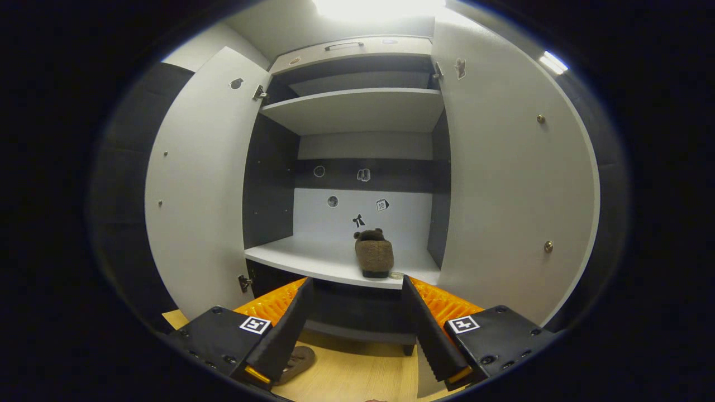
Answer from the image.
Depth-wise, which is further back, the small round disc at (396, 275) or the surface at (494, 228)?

small round disc at (396, 275)

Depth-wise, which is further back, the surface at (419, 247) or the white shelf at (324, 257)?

surface at (419, 247)

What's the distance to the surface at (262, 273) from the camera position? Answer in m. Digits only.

0.440

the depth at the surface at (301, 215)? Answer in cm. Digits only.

64.5

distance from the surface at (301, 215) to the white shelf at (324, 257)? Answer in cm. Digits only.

26.5

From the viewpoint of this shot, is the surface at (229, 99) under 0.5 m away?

Yep.

